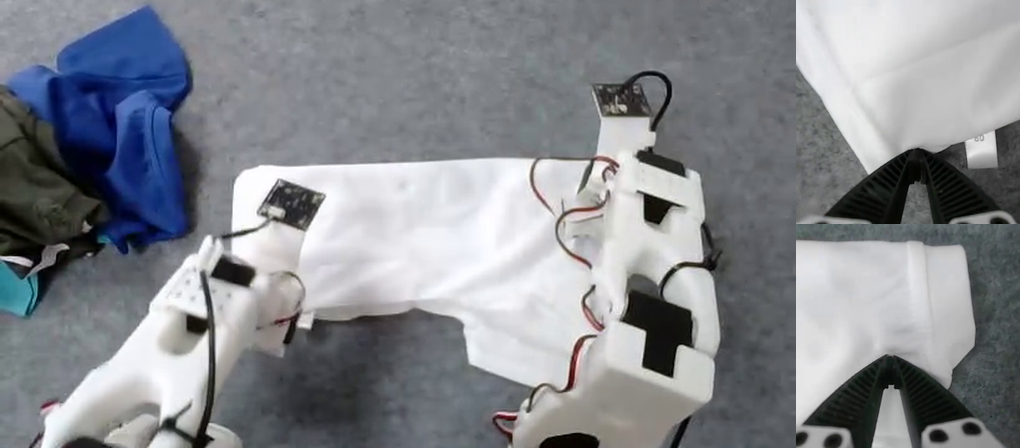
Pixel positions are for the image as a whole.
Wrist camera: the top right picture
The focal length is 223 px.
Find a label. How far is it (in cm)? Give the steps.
Location: (980, 147)
Endpoints: (966, 151), (996, 149)
Apparent span = sqrt((996 - 966)^2 + (151 - 149)^2) = 30 px
Actual span ≈ 1.6 cm
Depth = focal length * actual span / apparent span = 223 * 1.6 / 30 = 11.9 cm
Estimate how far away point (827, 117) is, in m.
0.117
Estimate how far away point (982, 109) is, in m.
0.112
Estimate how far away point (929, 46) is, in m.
0.104
